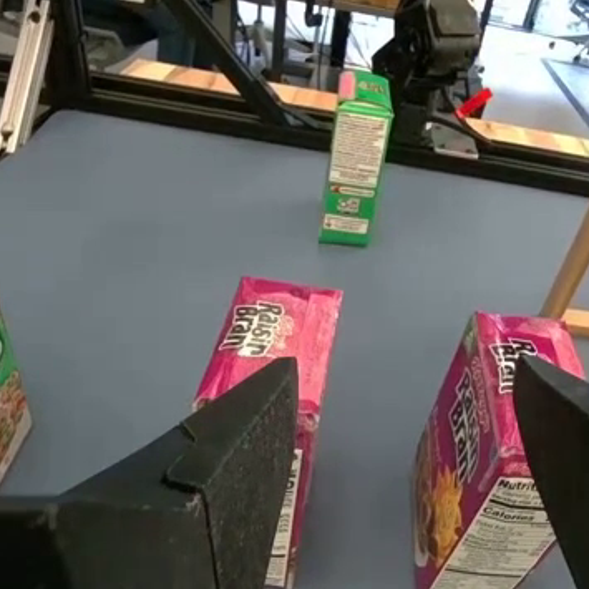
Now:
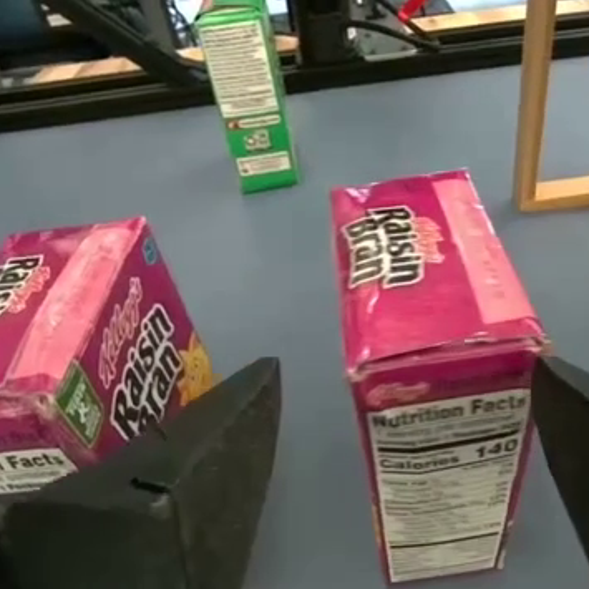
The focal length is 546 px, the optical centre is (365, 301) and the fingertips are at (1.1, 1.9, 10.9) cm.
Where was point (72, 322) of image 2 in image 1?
[316, 366]
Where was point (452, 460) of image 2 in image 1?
[529, 518]
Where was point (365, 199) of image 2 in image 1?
[504, 329]
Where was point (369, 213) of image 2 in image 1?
[508, 340]
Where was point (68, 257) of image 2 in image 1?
[303, 313]
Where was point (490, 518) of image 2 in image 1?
[523, 564]
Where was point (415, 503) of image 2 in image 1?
[486, 541]
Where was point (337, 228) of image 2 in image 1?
[484, 343]
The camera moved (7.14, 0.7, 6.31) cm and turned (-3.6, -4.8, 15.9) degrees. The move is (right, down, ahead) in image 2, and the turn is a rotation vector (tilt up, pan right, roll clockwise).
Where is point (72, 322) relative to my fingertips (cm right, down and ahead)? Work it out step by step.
In image 1: (316, 366)
Lens distortion: small
Corrected for the turn = (316, 366) rotated by (3.6, 4.8, -15.9) degrees = (376, 336)
Shift in x = 376 - 72 = 304 px
Pixels from centre = 376 - 365 = 11 px
Depth = (focal length × move right - pixels from centre × move ahead) / shift = (546 × 7.14 - 11 × 6.31) / 304 = (3898.44 - 69.41) / 304 = 3829.03 / 304 = 12.6 cm
Right of the camera = (x - centre x) × depth / focal length = (72 - 365) × 12.6 / 546 = -6.8 cm
Down from the camera = (y - centre y) × depth / focal length = (322 - 301) × 12.6 / 546 = 0.5 cm
From the fingertips = (right, down, depth) - fingertips = (-6.8, 0.5, 12.6) - (1.1, 1.9, 10.9) = (-7.9, -1.4, 1.7) cm
Would the fingertips close on that exact spot? no
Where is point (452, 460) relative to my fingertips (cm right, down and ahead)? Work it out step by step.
In image 1: (529, 518)
Lens distortion: small
Corrected for the turn = (529, 518) rotated by (3.6, 4.8, -15.9) degrees = (626, 426)
Shift in x = 626 - 452 = 174 px
Pixels from centre = 626 - 365 = 261 px
Depth = (focal length × move right - pixels from centre × move ahead) / shift = (546 × 7.14 - 261 × 6.31) / 174 = (3898.44 - 1646.91) / 174 = 2251.53 / 174 = 12.9 cm
Right of the camera = (x - centre x) × depth / focal length = (452 - 365) × 12.9 / 546 = 2.1 cm
Down from the camera = (y - centre y) × depth / focal length = (460 - 301) × 12.9 / 546 = 3.8 cm
From the fingertips = (right, down, depth) - fingertips = (2.1, 3.8, 12.9) - (1.1, 1.9, 10.9) = (1.0, 1.9, 2.0) cm
Would the fingertips close on that exact spot? no
